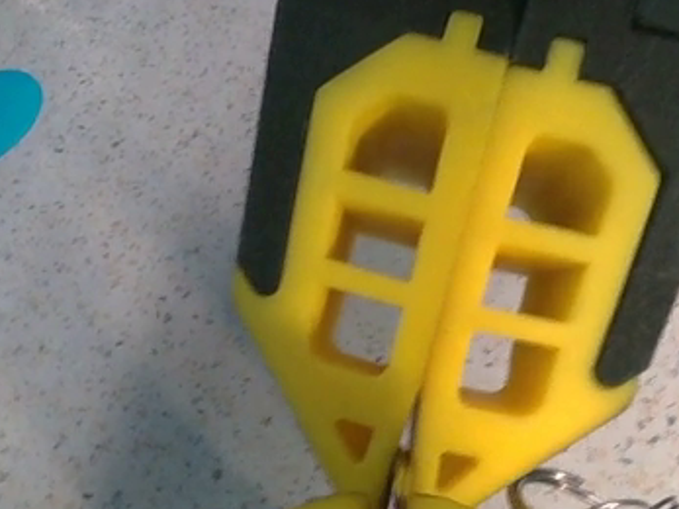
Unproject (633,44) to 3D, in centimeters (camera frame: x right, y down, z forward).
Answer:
(3.2, -2.3, 8.1)

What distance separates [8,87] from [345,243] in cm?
37.4

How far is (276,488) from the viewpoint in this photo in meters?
0.25

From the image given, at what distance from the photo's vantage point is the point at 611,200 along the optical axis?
86 millimetres

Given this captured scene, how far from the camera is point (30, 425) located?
292 mm

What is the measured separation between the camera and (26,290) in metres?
0.33

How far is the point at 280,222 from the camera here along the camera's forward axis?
0.09m

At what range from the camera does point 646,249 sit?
0.09 metres

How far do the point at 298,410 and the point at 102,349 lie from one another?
0.22 metres

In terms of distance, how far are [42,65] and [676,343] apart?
0.36 meters

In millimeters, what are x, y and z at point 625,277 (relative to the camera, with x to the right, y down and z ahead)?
(34, 3, 88)

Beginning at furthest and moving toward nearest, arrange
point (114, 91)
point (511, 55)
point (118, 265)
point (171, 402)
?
point (114, 91), point (118, 265), point (171, 402), point (511, 55)

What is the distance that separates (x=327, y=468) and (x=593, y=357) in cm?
3.7

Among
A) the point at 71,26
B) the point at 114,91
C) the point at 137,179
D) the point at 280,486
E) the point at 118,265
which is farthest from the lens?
the point at 71,26

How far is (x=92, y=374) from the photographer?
0.975 ft

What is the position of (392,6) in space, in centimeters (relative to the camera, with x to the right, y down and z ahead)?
(0.6, -2.8, 8.7)

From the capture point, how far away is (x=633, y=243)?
87 millimetres

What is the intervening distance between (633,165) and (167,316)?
244 millimetres

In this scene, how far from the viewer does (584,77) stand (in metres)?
0.08

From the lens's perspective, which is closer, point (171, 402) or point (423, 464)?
point (423, 464)

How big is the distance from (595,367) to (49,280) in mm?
286

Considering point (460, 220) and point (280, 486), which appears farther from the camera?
point (280, 486)

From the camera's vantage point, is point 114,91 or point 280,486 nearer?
point 280,486
